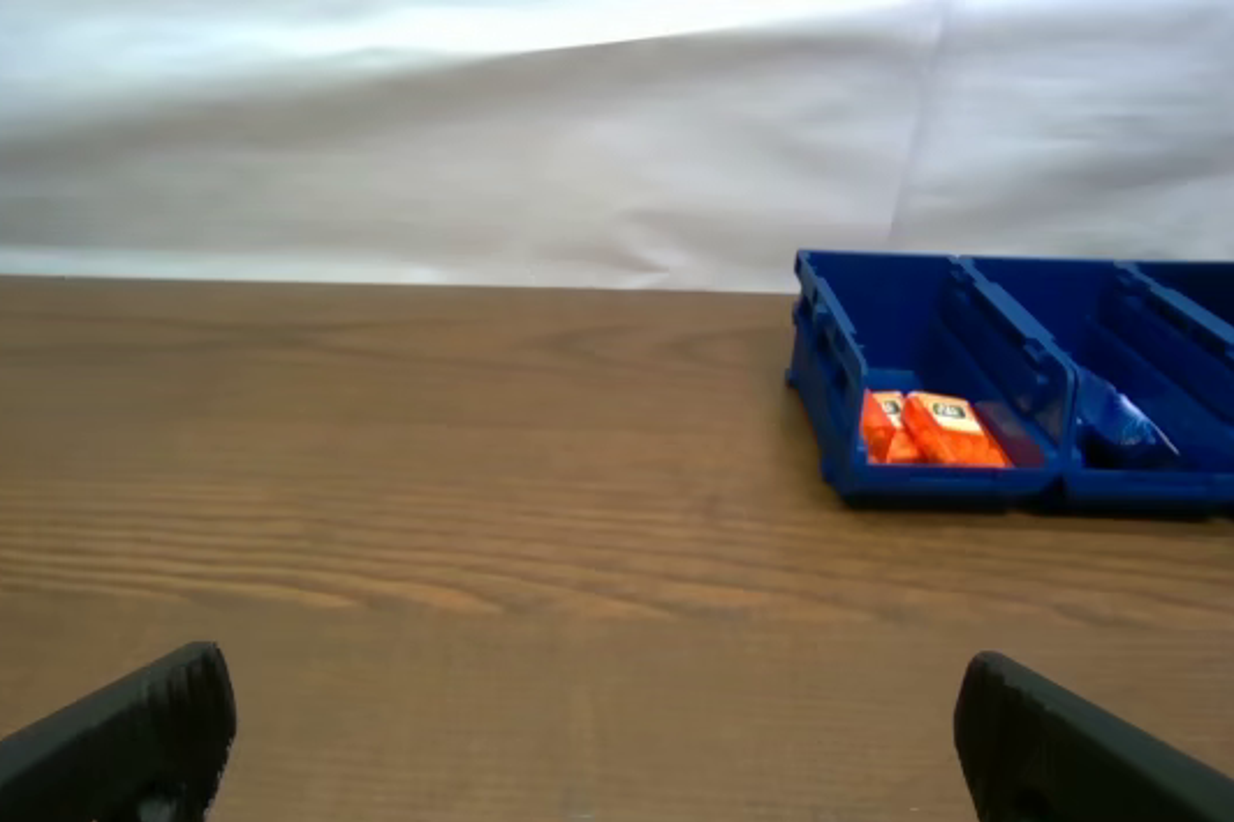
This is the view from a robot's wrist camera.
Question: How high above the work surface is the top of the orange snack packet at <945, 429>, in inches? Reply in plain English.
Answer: Its top is 1.5 inches up.

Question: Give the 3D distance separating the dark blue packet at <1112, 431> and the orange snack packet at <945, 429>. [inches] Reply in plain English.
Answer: It comes to 3.6 inches.

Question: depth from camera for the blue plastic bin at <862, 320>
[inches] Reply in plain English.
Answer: Around 18.8 inches.

